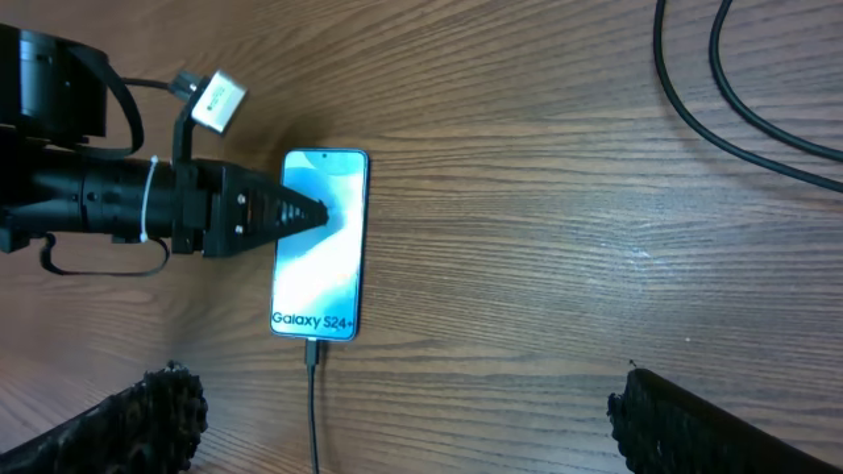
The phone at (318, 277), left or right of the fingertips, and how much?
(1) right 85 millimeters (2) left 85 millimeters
(2)
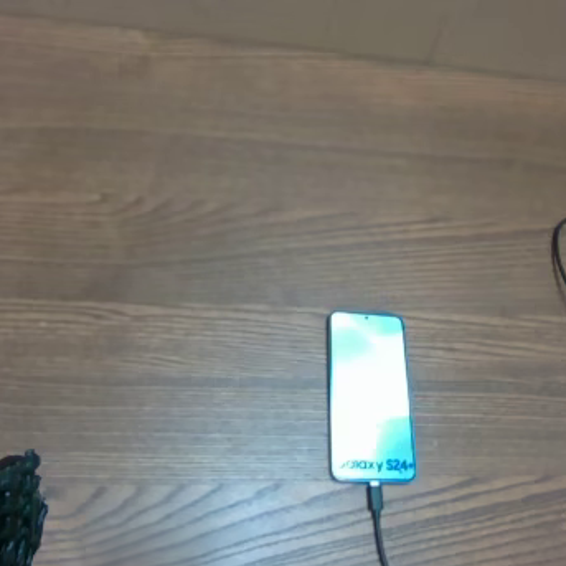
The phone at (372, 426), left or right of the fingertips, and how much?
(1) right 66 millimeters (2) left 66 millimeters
(1)
